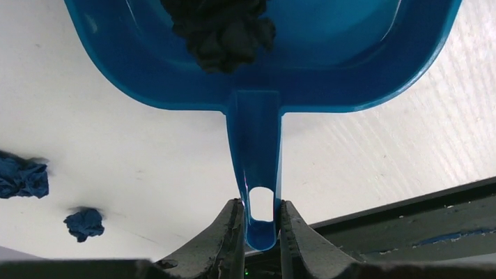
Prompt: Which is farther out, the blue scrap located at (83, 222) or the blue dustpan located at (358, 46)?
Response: The blue scrap

